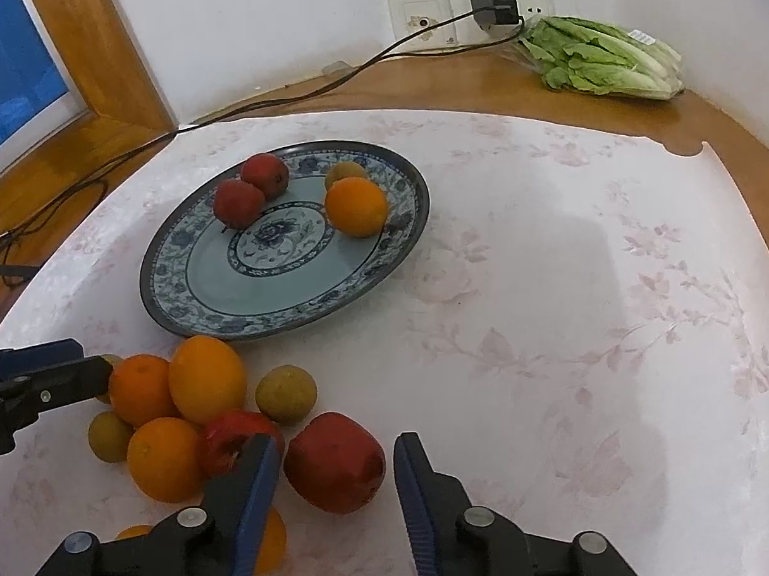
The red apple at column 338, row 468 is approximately 3.2 centimetres in width.
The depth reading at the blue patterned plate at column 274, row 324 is 17.6 centimetres.
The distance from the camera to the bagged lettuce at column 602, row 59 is 25.9 centimetres.
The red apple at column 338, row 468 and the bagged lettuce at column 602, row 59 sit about 47.2 centimetres from each other.
